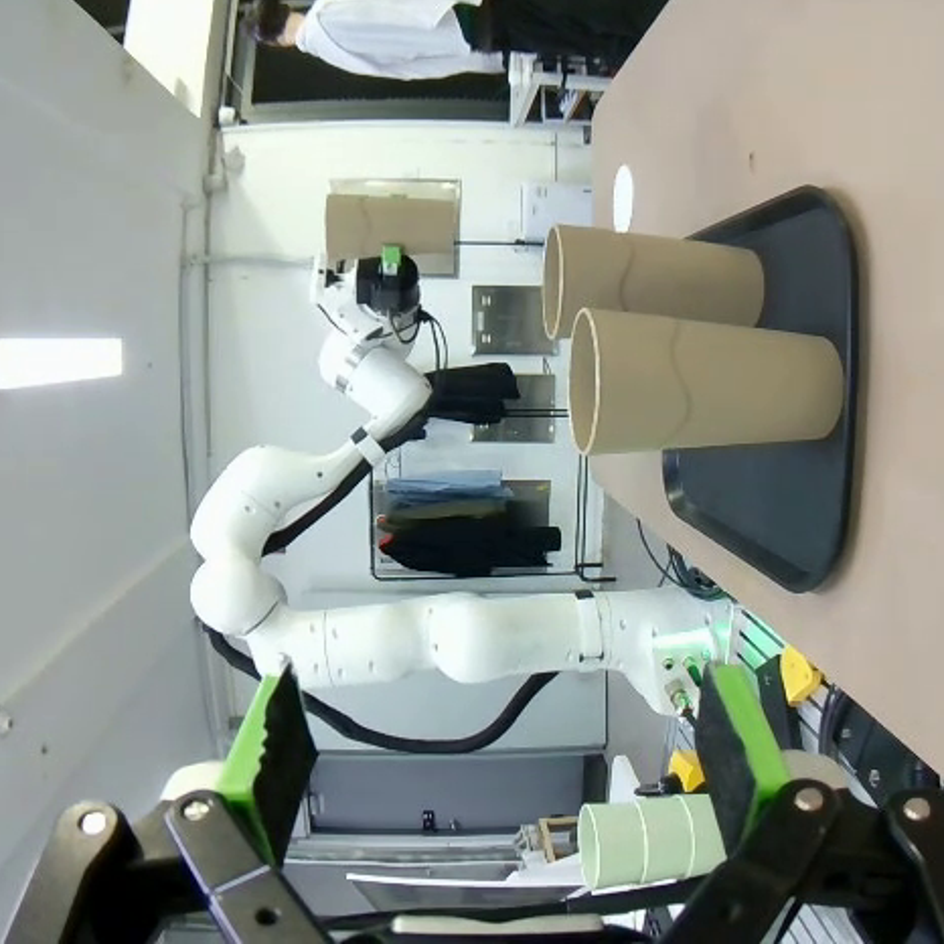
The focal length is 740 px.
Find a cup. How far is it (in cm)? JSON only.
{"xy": [596, 270], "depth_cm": 48.8}
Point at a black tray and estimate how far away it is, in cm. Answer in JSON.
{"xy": [772, 503], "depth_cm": 50.8}
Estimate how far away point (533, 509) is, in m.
4.214
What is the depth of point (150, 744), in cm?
316.3
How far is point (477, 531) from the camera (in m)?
3.989
